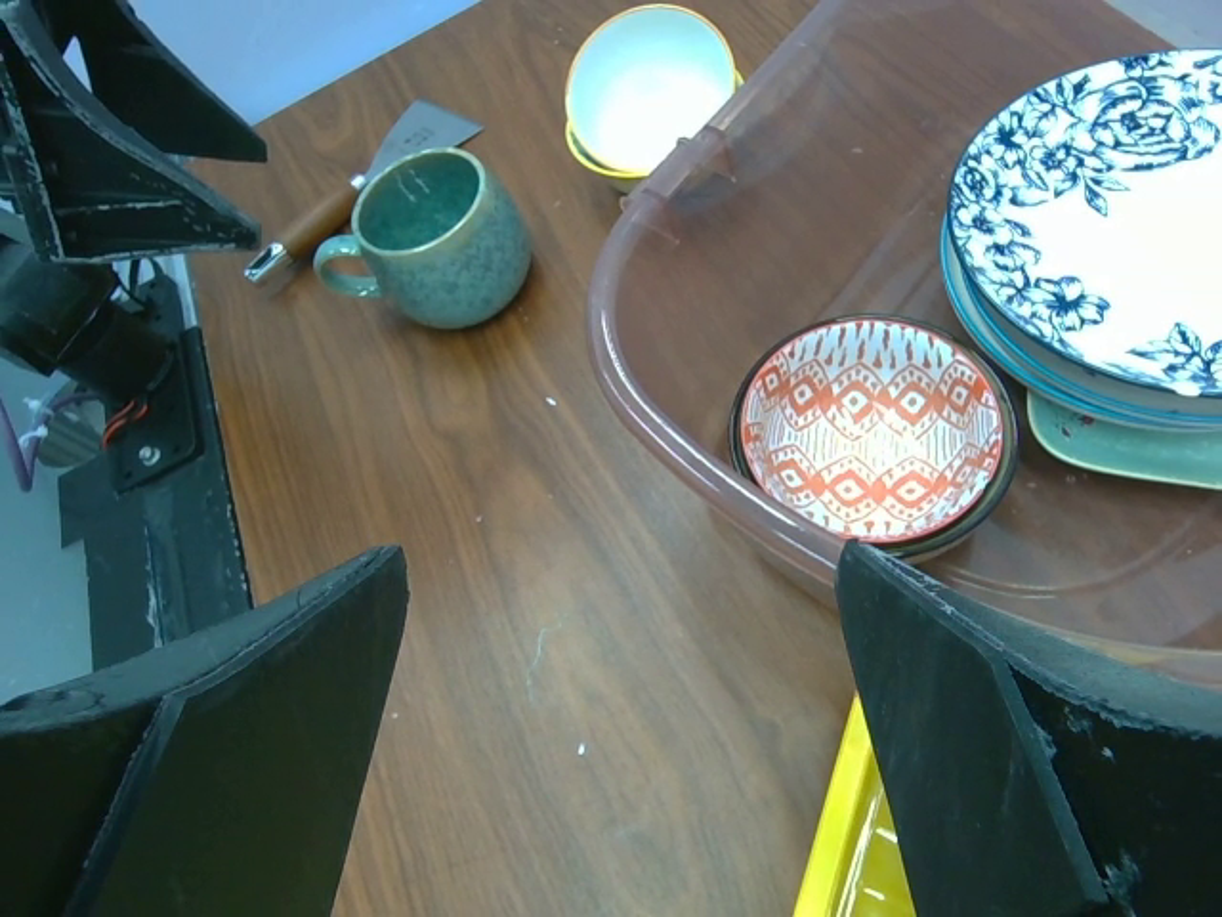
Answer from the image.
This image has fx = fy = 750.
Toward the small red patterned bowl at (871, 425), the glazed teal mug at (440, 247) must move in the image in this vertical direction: down.
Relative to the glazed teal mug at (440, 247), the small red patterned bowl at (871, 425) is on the right in the image.
